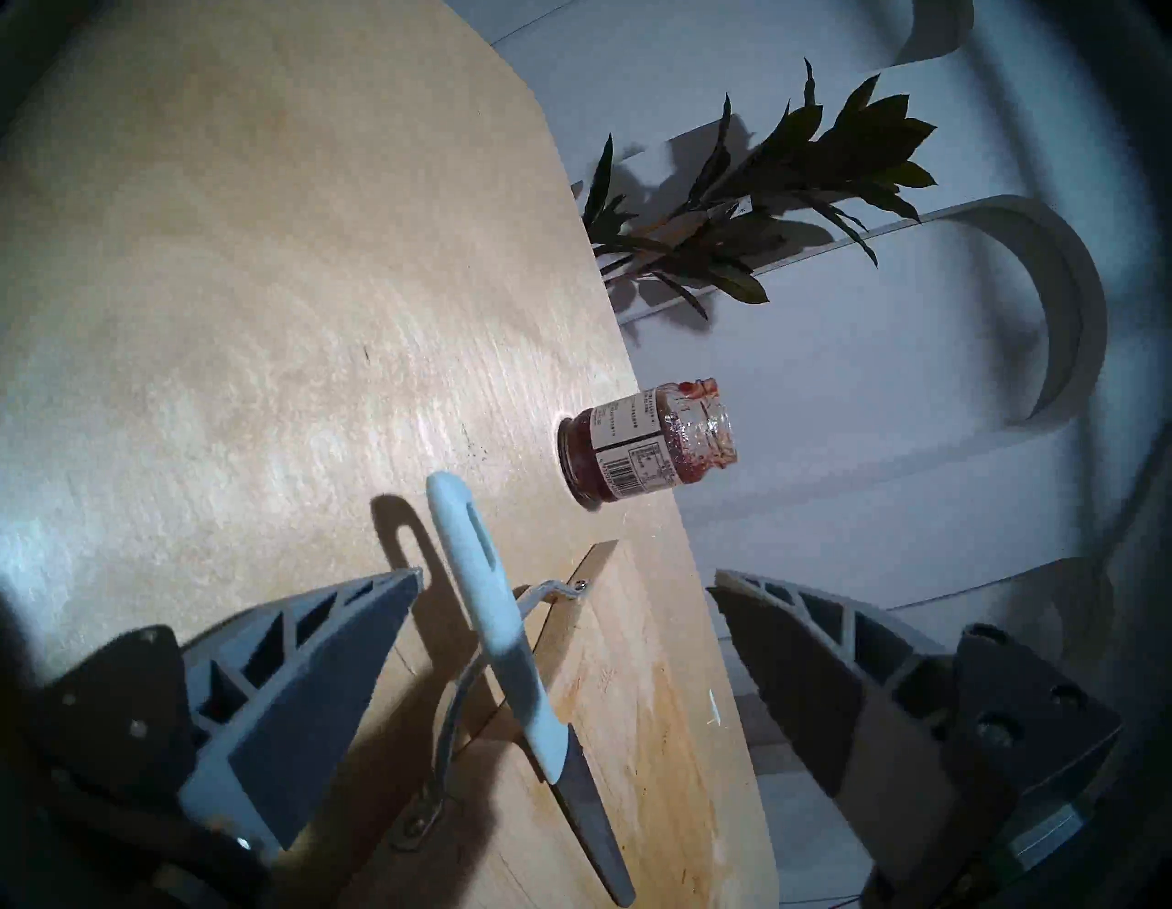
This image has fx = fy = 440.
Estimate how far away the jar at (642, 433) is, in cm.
24.0
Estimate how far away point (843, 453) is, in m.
1.606
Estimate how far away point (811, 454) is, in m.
1.642
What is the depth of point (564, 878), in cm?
12.4
